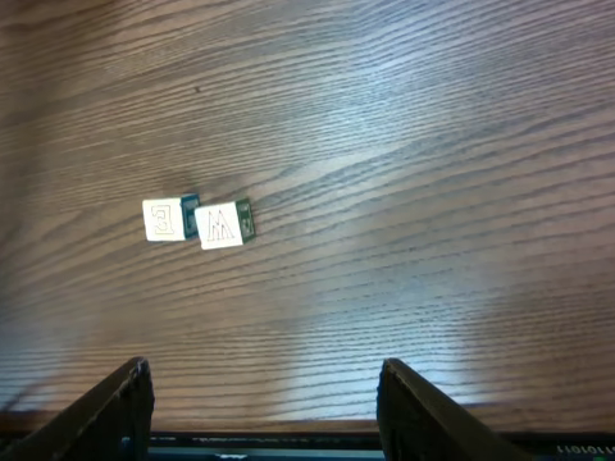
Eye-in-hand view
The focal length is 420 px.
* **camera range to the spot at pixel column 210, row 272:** 12.5 in
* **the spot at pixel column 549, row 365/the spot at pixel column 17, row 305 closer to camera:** The spot at pixel column 549, row 365
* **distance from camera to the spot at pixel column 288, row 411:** 12.9 in
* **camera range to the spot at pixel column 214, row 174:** 11.9 in
